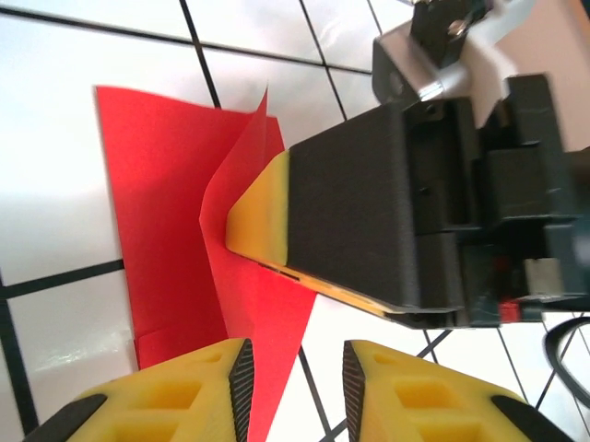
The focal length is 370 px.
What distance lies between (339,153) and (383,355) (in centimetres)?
5.7

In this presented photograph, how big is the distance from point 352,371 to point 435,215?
48 mm

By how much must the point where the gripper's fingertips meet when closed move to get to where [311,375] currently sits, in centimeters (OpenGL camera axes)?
(0.7, -3.6, -7.5)

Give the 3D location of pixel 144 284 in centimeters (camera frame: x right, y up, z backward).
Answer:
(-5.5, -2.2, -13.4)

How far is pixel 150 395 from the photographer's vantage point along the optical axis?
69 mm

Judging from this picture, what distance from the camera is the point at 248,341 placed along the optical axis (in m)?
0.092

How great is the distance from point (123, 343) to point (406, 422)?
102 mm

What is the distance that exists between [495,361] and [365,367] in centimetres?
26.2

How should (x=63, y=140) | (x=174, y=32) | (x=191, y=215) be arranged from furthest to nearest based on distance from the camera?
1. (x=174, y=32)
2. (x=191, y=215)
3. (x=63, y=140)

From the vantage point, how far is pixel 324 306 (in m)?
0.186

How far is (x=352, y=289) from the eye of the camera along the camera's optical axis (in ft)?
0.313

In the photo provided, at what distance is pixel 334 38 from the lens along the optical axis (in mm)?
271

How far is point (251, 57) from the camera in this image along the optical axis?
8.13 inches

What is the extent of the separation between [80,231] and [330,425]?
0.135 metres

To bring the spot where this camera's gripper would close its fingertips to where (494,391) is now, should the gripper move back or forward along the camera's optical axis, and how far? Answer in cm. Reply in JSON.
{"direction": "back", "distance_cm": 3.0}

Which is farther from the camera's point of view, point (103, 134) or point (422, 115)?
point (103, 134)

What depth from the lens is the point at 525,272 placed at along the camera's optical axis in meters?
0.090

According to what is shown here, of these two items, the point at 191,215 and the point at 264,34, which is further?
the point at 264,34

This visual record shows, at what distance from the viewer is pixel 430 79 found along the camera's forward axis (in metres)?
0.142

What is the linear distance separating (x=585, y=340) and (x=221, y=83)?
19.57 inches

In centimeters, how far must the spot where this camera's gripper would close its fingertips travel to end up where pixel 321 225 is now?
3.5

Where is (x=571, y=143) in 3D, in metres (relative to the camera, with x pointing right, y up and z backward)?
(0.402, 0.116, -0.523)

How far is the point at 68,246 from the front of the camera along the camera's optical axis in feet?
0.401

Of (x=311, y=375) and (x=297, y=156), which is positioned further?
(x=311, y=375)

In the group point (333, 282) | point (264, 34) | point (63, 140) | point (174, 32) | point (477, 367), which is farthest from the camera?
point (477, 367)

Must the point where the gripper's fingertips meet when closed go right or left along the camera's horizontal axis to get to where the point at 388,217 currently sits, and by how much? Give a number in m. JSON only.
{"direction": "right", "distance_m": 0.024}

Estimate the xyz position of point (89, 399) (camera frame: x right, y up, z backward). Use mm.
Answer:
(-35, -31, -63)
